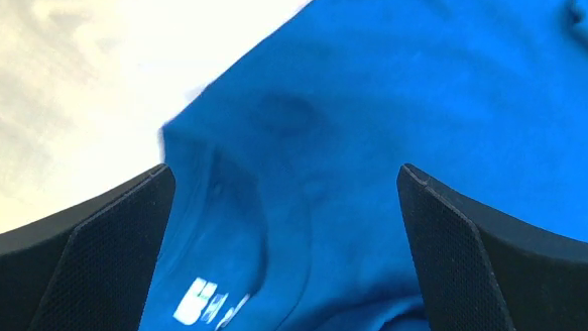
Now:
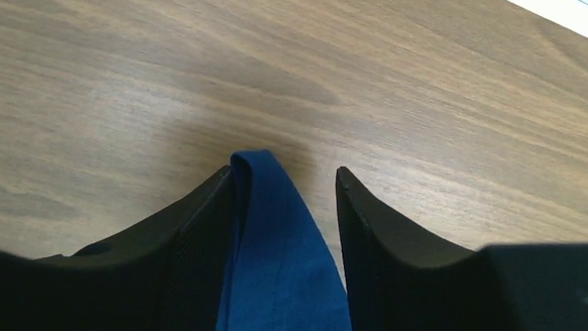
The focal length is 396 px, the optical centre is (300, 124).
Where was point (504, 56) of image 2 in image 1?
out of view
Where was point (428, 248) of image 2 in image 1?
on the gripper
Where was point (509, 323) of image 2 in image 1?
on the gripper
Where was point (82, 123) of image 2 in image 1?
out of view
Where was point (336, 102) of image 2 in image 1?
out of view
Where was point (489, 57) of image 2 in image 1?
out of view
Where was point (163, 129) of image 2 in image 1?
out of view
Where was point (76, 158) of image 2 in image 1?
out of view
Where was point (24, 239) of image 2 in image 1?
out of view
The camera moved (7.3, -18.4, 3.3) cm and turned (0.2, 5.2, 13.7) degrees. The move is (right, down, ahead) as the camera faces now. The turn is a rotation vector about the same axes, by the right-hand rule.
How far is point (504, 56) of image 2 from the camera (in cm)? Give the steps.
In image 1: out of view, so can't triangulate
Estimated depth ≈ 18.3 cm
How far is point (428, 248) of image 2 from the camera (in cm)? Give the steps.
In image 1: it moves with the camera, so can't triangulate
Estimated depth ≈ 7.3 cm
